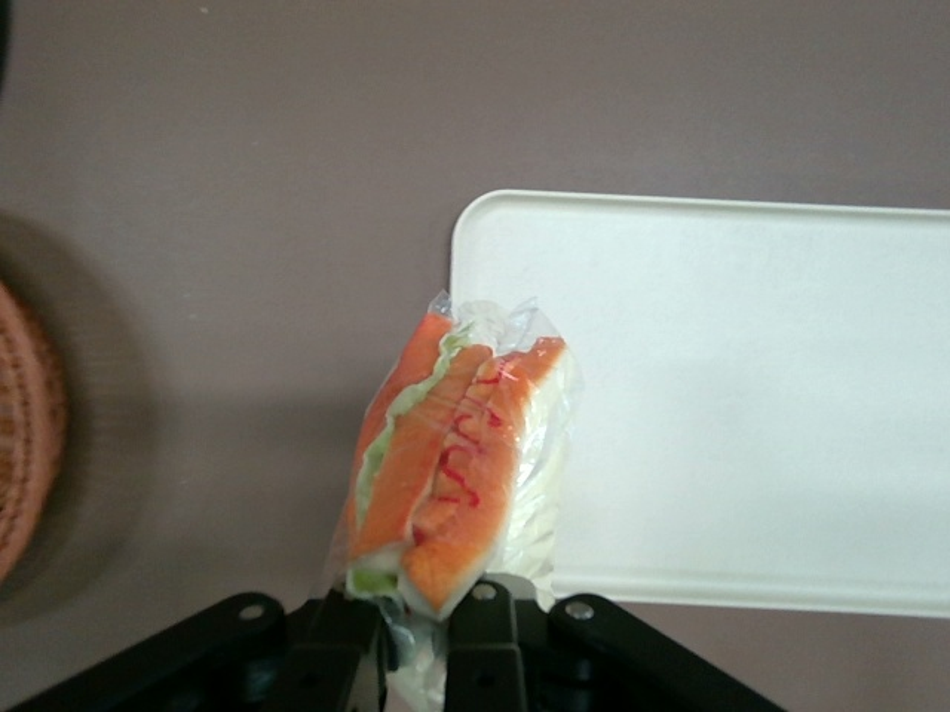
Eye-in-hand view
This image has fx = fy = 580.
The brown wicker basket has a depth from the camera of 0.331 meters.
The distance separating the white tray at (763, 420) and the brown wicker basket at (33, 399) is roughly 0.450 meters.
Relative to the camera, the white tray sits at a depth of 0.381 meters.
